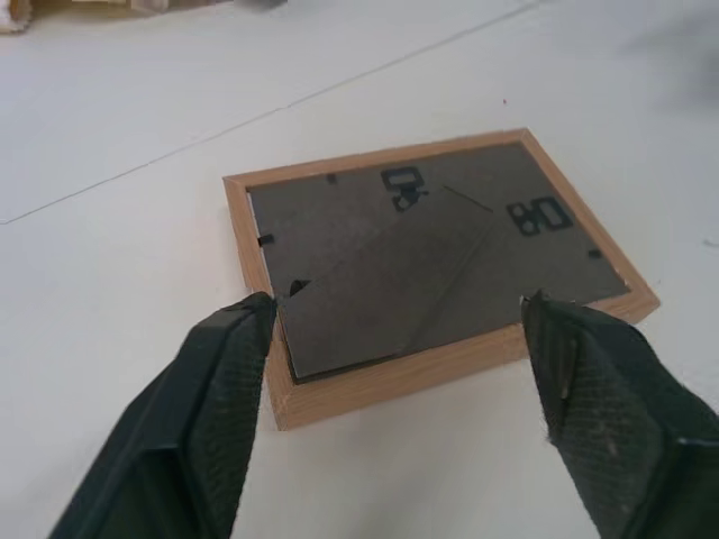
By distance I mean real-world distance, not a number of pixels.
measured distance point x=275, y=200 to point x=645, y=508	6.6 inches
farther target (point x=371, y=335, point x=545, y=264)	point x=545, y=264
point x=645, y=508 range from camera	2.4 inches
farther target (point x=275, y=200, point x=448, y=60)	point x=448, y=60
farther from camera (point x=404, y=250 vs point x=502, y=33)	point x=502, y=33
